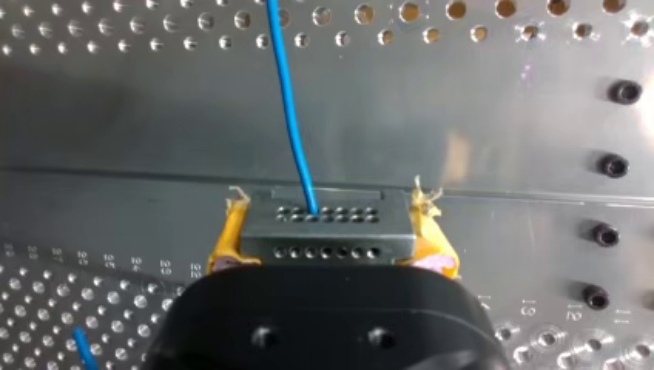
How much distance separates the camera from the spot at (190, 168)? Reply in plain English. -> The spot at (190, 168) has a depth from the camera of 10.0 inches.
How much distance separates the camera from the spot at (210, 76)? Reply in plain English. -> The spot at (210, 76) has a depth from the camera of 9.4 inches.
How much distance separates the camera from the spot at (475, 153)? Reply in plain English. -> The spot at (475, 153) has a depth from the camera of 8.3 inches.
